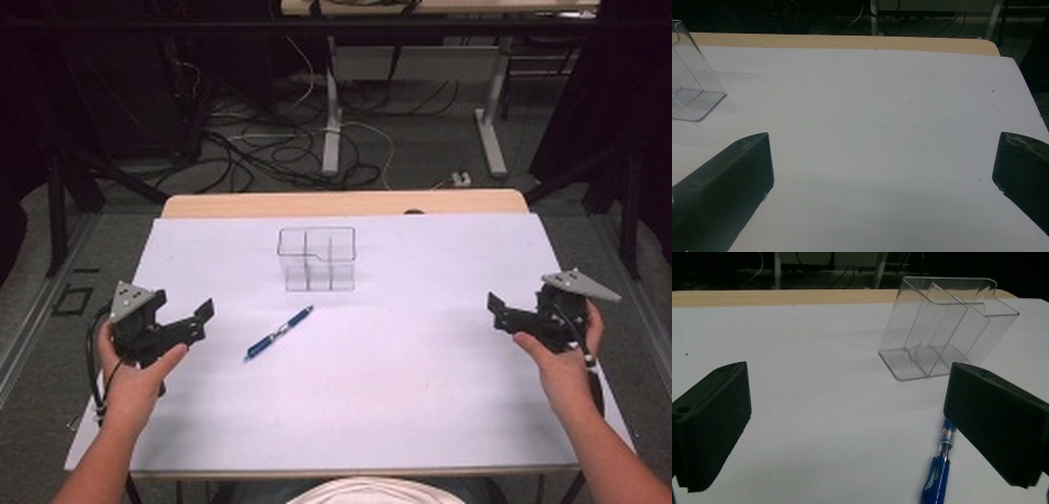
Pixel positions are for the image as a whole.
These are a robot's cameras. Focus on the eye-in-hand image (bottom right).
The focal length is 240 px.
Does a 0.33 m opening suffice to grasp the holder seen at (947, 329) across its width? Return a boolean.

True

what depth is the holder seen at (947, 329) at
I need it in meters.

0.265 m, roughly.

